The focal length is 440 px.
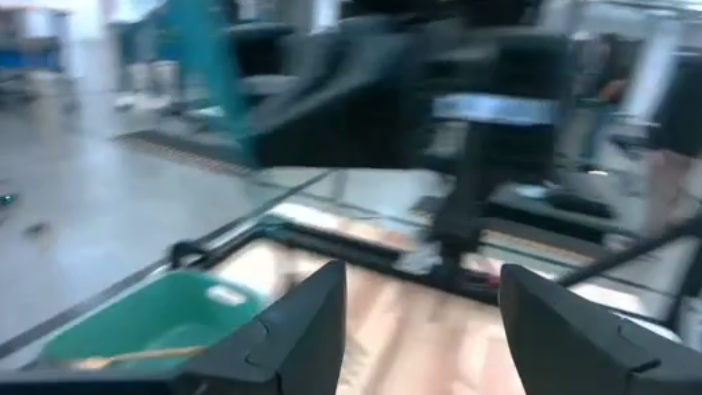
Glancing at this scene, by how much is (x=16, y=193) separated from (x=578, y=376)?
372.6 cm

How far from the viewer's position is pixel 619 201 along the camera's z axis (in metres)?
1.033

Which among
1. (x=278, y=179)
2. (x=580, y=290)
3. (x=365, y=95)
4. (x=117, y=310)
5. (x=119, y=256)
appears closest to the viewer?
(x=365, y=95)

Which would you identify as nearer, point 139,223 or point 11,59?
point 139,223

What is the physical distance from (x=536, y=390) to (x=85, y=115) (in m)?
5.790

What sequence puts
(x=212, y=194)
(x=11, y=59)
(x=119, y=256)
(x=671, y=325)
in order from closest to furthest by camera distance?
(x=671, y=325) → (x=119, y=256) → (x=212, y=194) → (x=11, y=59)

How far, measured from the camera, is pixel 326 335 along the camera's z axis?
0.081 metres

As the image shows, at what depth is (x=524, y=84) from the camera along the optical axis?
0.575 ft

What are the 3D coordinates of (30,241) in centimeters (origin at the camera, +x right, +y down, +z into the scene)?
(-176.2, 24.7, 252.4)

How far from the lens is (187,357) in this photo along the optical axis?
20.10 inches

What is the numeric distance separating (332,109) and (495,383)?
0.507 m

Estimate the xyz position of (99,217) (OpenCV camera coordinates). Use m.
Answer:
(-1.604, 0.131, 2.902)

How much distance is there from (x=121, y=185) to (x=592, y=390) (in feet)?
12.379

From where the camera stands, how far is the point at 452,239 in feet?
2.356

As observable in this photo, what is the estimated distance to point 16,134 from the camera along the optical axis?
13.470 ft

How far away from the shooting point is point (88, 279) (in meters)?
2.268

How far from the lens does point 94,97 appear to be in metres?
5.578

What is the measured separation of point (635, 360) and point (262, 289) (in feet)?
2.214

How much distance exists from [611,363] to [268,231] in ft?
2.702

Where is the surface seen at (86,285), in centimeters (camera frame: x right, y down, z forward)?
(-128.8, 43.0, 221.8)

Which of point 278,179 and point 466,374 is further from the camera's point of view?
point 278,179

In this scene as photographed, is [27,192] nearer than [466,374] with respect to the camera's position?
No

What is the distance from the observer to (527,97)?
0.573 feet
